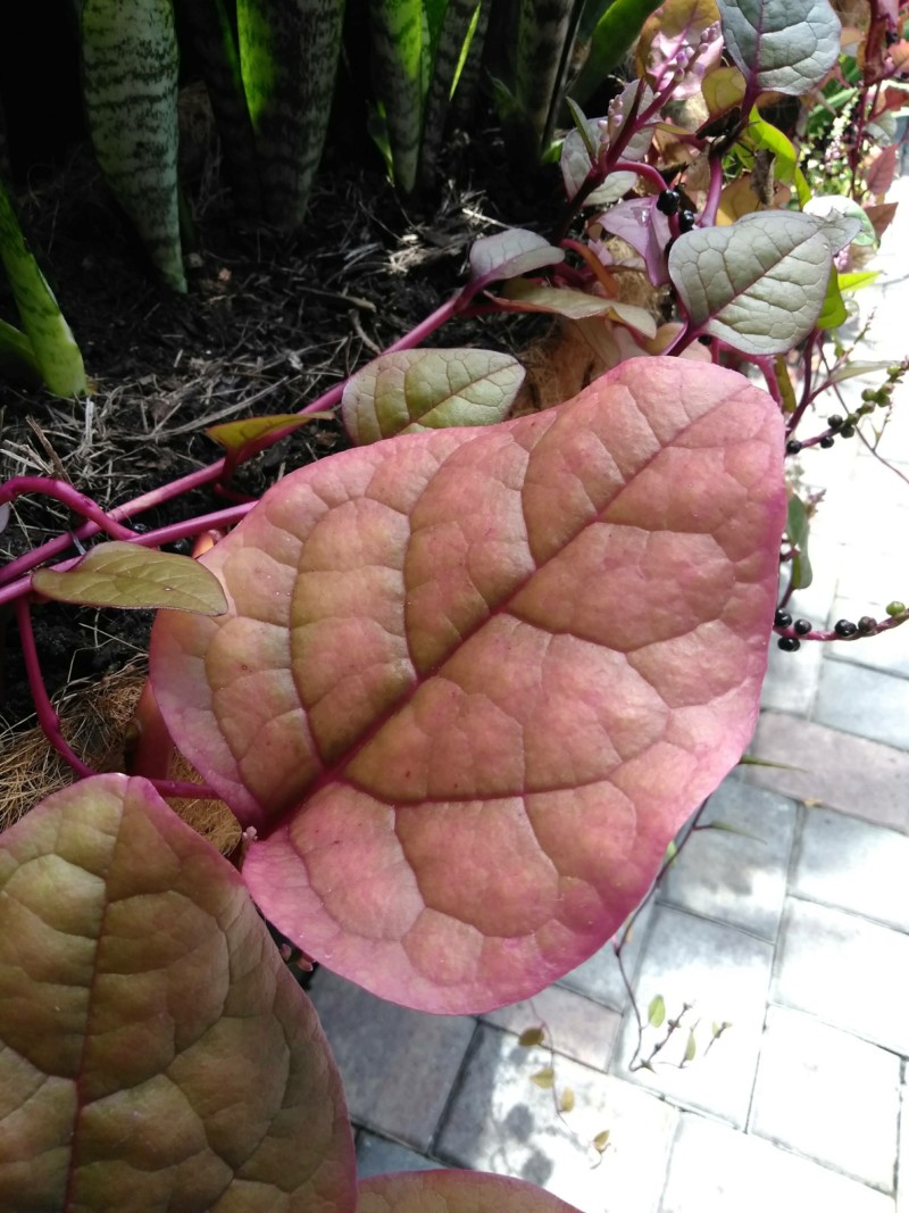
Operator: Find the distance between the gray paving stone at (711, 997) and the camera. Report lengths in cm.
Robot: 88.7 centimeters.
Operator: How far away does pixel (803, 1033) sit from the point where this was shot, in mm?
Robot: 867 millimeters.
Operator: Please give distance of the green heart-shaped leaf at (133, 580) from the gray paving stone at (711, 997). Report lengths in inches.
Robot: 26.5 inches.
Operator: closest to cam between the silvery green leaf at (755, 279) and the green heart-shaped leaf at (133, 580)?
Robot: The green heart-shaped leaf.
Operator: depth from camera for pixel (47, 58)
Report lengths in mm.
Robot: 633 millimeters.
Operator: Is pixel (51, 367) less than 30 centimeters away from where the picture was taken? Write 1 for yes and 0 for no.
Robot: 0
